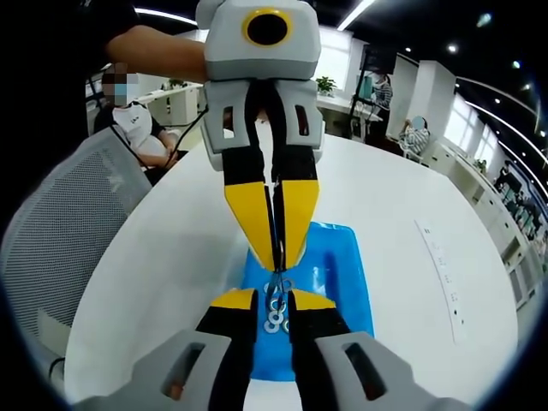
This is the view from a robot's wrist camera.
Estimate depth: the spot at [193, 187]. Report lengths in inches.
12.6 inches
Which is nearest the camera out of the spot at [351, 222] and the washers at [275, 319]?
the washers at [275, 319]
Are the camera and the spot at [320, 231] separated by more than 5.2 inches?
yes
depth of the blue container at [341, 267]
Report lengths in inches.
8.2 inches
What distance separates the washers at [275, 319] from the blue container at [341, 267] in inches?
4.0 inches
